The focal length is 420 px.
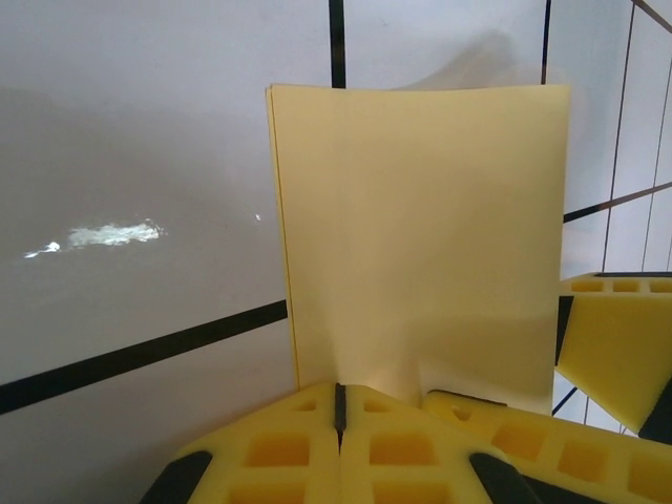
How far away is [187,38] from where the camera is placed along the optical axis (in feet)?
0.20

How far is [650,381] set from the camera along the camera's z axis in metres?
0.14

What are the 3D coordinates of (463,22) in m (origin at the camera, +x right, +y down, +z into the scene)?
(0.034, -0.061, 0.109)

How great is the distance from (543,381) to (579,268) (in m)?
0.10

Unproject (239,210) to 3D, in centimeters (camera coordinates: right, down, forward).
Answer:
(-1.6, -0.8, 7.3)

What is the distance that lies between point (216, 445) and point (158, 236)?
0.04m

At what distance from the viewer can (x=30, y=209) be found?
52mm

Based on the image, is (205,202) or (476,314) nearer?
(205,202)

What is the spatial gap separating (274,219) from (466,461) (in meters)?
0.05

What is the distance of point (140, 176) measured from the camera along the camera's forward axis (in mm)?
61

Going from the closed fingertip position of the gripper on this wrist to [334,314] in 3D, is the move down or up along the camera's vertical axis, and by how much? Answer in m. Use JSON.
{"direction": "up", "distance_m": 0.021}

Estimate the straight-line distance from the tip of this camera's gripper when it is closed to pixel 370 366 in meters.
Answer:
0.01

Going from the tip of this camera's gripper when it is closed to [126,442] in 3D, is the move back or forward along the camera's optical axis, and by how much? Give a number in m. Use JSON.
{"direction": "back", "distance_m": 0.029}

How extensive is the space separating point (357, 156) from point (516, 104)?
0.161ft

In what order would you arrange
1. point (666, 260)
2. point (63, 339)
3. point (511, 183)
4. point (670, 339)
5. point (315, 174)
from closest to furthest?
point (63, 339) → point (315, 174) → point (511, 183) → point (670, 339) → point (666, 260)

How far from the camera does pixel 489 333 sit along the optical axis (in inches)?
4.74

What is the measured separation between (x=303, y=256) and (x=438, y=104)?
53 millimetres

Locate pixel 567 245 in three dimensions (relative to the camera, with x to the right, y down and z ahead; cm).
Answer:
(10.6, -0.4, 18.7)

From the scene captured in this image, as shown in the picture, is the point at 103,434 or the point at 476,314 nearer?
the point at 103,434

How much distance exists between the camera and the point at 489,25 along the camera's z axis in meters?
0.12

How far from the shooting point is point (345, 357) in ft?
0.31

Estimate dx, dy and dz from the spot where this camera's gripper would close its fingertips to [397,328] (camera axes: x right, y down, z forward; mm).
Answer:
(15, -16, 11)

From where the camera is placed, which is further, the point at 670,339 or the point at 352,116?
the point at 670,339

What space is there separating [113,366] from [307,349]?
1.47 inches

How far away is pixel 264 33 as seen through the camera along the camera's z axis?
0.232ft

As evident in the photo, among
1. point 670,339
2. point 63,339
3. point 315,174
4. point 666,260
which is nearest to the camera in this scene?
point 63,339

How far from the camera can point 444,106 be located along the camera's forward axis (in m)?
0.10
